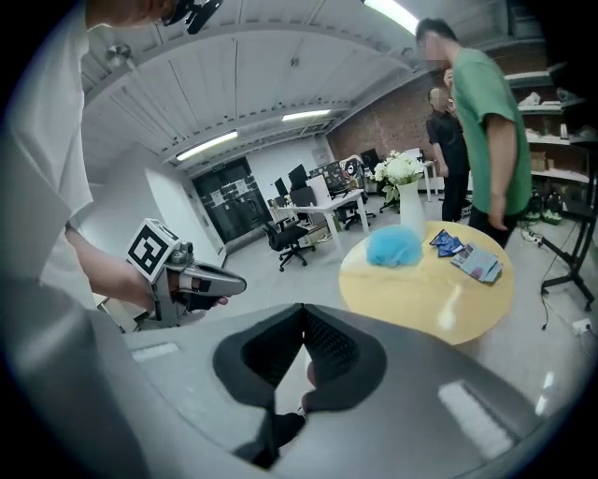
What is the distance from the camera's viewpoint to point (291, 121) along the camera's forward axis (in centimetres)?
331.9

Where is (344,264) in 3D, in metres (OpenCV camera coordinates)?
(0.176, 0.115, 0.561)

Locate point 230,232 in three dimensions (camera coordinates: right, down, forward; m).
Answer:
(-2.400, -0.127, 4.469)

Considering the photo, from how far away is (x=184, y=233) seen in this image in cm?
212.1

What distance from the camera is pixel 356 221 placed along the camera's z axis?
9.106 ft

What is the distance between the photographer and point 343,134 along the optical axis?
4.075m

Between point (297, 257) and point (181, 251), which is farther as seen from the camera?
point (297, 257)

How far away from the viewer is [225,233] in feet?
14.499

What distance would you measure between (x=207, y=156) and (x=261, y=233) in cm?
281.1

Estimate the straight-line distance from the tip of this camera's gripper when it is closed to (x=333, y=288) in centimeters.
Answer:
143.1

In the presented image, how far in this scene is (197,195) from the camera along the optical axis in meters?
3.825

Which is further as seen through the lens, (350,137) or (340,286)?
(350,137)

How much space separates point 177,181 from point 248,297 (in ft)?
10.052

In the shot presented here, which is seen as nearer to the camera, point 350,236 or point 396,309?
point 396,309

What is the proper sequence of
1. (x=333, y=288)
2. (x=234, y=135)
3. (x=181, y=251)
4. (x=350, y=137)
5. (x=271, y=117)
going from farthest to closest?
(x=350, y=137), (x=271, y=117), (x=234, y=135), (x=333, y=288), (x=181, y=251)

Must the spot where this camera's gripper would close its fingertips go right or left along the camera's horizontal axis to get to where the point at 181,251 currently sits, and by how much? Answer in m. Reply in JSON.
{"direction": "left", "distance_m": 0.185}

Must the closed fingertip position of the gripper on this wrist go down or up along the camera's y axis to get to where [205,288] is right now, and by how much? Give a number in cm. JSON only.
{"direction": "down", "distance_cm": 2.5}

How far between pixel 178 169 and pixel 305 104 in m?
3.582

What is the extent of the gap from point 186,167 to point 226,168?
4.154 feet

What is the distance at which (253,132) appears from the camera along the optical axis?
3180 mm

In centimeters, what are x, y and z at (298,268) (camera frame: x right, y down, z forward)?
(-4.1, 47.3, 200.6)

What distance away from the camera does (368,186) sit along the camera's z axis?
13.604ft

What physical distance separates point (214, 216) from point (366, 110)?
18.335ft

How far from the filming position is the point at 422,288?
0.989 ft

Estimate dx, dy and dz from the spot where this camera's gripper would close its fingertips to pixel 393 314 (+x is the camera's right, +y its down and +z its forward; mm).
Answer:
(234, 140, 178)

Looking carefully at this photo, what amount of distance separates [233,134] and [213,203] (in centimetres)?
268.1

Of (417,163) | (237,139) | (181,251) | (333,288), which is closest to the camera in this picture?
(181,251)
